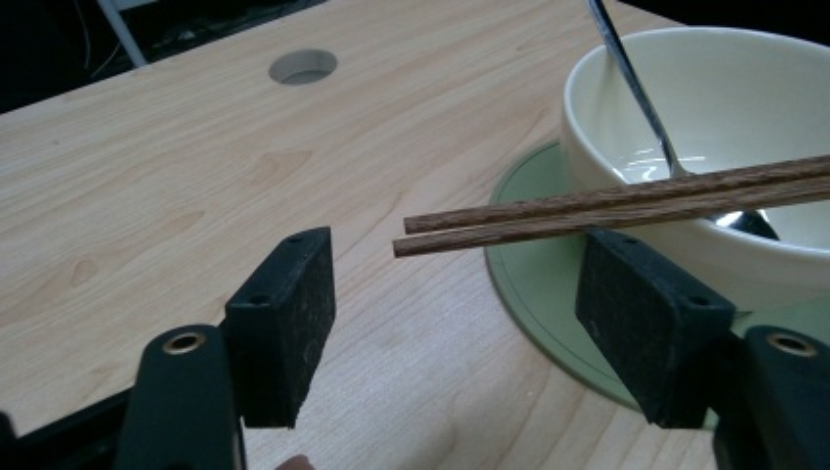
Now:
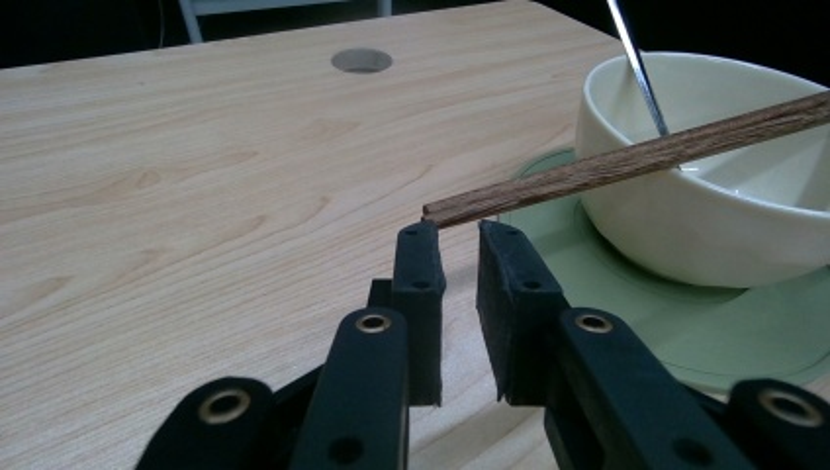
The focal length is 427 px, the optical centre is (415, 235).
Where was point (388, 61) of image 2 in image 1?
[333, 62]
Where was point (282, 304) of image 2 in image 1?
hidden
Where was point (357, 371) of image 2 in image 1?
on the gripper
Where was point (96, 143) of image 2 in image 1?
[15, 234]
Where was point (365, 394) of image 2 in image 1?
on the gripper
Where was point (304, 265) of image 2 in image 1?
hidden
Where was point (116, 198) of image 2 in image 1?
[49, 306]
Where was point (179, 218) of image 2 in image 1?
[126, 318]
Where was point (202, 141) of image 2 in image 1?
[138, 209]
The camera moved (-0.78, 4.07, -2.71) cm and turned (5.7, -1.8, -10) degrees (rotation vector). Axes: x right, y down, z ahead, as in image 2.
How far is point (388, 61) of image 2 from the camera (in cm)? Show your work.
In image 1: (333, 62)
Lens distortion: small
With the camera's turn undone = (333, 62) rotated by (-5.7, 1.8, 10) degrees = (376, 100)
Disparity in y = 100 − 61 = 39 px
Pixels from centre = 100 − 235 = -135 px
Depth = (focal length × move down − pixels from centre × move ahead) ÷ disparity = (427 × 4.07 − (-135) × (-2.71)) ÷ 39 = (1737.89 − 365.85) ÷ 39 = 1372.04 ÷ 39 = 35.2 cm
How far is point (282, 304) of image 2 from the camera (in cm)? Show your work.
In image 1: hidden, so can't triangulate
Depth ≈ 17.7 cm
